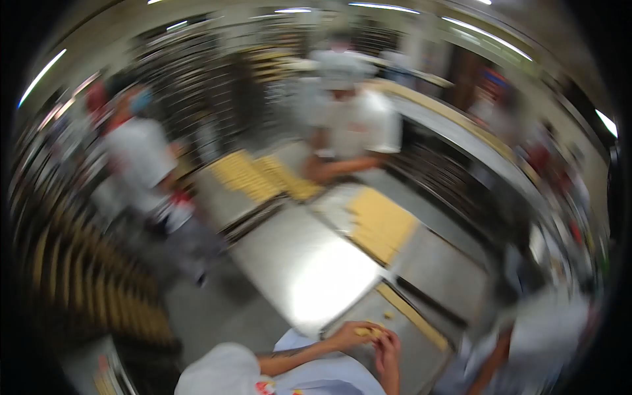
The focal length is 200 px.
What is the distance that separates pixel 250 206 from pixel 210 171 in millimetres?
363

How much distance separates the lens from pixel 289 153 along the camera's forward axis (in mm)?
1198

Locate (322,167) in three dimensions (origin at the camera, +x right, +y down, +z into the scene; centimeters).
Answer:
(3.9, -12.3, 98.2)

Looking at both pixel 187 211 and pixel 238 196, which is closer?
pixel 238 196

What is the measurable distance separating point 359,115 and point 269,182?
52.6 cm

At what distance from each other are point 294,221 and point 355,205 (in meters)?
0.29

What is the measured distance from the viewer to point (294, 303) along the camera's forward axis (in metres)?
0.63

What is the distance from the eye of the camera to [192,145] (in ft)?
5.72

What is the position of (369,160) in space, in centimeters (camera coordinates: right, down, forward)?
(29.6, -17.5, 105.0)

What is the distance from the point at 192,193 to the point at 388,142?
3.457 feet

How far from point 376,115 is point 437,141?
112.0cm

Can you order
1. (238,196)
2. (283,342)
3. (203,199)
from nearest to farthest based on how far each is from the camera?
(283,342) < (238,196) < (203,199)

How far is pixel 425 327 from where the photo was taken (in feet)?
1.68

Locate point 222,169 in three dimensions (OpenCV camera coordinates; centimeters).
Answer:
(-46.9, -11.8, 94.9)

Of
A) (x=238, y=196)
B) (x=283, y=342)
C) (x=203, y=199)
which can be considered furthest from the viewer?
(x=203, y=199)

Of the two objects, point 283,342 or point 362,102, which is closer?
point 283,342

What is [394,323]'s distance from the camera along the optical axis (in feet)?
1.80

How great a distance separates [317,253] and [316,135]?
77.2 cm

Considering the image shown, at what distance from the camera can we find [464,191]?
163.0 cm

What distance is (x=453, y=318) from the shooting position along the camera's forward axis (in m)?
0.50

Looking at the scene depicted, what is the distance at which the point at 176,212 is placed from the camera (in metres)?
0.88

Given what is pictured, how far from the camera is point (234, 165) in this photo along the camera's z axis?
96.3 cm

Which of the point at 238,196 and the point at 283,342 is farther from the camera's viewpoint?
the point at 238,196
